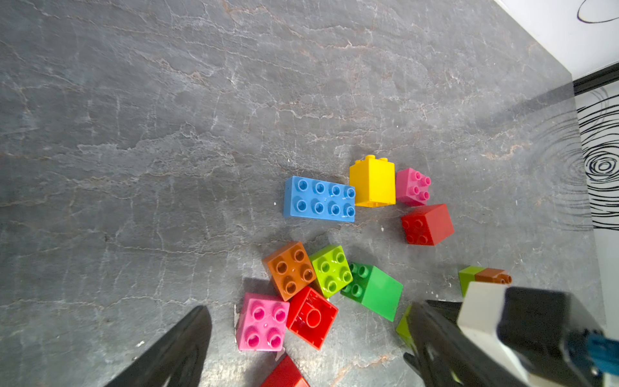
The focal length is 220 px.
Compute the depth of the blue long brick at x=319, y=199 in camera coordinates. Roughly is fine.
187 millimeters
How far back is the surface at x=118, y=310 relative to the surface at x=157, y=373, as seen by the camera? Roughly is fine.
74 millimeters
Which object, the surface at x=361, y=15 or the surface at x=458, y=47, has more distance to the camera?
the surface at x=458, y=47
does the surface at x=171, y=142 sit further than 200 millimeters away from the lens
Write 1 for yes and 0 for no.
0
